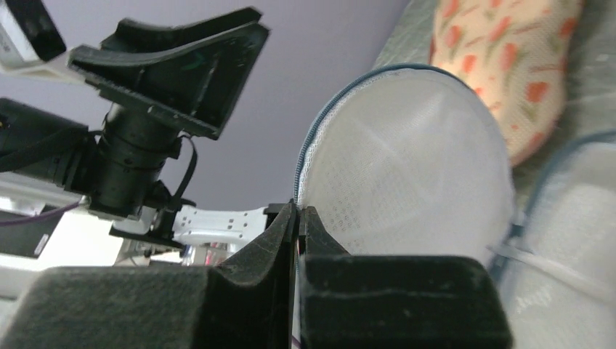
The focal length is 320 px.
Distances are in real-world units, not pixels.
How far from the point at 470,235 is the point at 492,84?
0.207 meters

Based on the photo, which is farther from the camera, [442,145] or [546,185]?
[546,185]

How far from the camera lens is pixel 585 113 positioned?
0.915 ft

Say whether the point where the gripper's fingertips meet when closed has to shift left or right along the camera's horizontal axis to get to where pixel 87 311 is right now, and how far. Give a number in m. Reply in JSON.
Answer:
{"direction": "left", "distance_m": 0.016}

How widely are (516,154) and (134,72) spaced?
316 mm

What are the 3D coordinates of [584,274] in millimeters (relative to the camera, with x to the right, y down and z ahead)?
(213, 80, 246)

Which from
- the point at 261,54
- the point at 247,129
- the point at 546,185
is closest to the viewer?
the point at 546,185

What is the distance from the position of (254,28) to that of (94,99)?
1.788ft

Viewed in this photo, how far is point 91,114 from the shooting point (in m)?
0.614

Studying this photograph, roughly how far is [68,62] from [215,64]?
0.087m

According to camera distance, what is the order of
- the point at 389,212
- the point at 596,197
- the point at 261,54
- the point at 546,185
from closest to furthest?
the point at 389,212 < the point at 596,197 < the point at 546,185 < the point at 261,54

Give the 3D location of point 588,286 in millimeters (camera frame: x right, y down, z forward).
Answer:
(213, 88, 241)

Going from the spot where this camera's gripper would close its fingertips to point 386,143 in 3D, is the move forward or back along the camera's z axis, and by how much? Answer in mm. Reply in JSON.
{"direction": "forward", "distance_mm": 22}

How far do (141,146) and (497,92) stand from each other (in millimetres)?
341

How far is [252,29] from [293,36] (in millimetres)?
436

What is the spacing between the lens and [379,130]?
0.553 feet

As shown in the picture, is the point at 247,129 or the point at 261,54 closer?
the point at 261,54

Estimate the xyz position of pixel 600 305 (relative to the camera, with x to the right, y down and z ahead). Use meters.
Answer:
(0.213, 0.099, 0.232)

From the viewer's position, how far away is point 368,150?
0.167m

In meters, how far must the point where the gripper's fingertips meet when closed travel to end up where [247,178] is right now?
0.627

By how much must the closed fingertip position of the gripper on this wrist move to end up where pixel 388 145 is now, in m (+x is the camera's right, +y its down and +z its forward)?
(0.046, -0.033, 0.022)

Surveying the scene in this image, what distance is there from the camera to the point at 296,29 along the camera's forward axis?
61.2cm

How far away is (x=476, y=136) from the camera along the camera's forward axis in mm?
189

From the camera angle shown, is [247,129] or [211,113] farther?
[247,129]

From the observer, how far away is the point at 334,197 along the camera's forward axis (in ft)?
0.524

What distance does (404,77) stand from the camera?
164mm

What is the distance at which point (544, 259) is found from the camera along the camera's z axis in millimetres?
273
